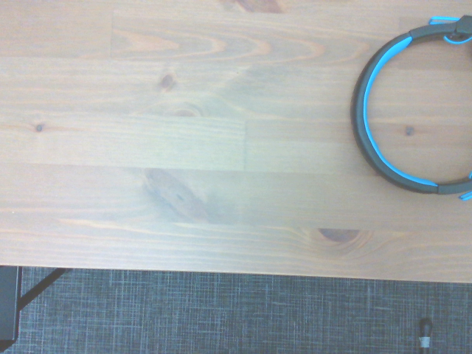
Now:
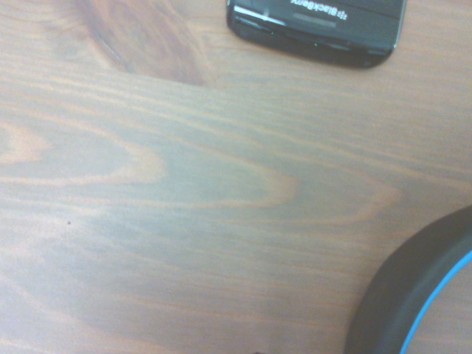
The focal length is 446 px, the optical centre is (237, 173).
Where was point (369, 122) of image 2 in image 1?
[353, 17]
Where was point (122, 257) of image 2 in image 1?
[259, 84]
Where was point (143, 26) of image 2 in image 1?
out of view
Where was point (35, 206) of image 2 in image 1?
[224, 68]
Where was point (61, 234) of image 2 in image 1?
[235, 77]
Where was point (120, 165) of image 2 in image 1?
[253, 48]
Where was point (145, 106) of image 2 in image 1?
[260, 24]
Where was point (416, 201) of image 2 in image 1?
[377, 48]
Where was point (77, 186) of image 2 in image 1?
[238, 58]
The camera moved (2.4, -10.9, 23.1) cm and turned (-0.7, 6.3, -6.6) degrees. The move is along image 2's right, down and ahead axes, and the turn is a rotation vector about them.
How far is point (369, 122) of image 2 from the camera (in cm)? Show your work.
Same point in image 1: (353, 17)
Lens distortion: small
With the camera's turn undone = (353, 17) rotated by (0.7, -6.3, 6.6) degrees = (319, 26)
Shift in y = 26 - 122 = -96 px
Pixels from centre = 26 - 173 = -147 px
Depth = (focal length * move down - pixels from centre * move ahead) / shift = (446 * (-10.9) - (-147) * 23.1) / (-96) = (-4861.4 - (-3395.7)) / (-96) = -1465.7 / (-96) = 15.3 cm
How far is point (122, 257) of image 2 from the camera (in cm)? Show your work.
Same point in image 1: (259, 84)
Lens distortion: small
With the camera's turn undone = (259, 84) rotated by (0.7, -6.3, 6.6) degrees = (220, 79)
Shift in y = 79 - 257 = -178 px
Pixels from centre = 79 - 173 = -94 px
Depth = (focal length * move down - pixels from centre * move ahead) / shift = (446 * (-10.9) - (-94) * 23.1) / (-178) = (-4861.4 - (-2171.4)) / (-178) = -2690 / (-178) = 15.1 cm
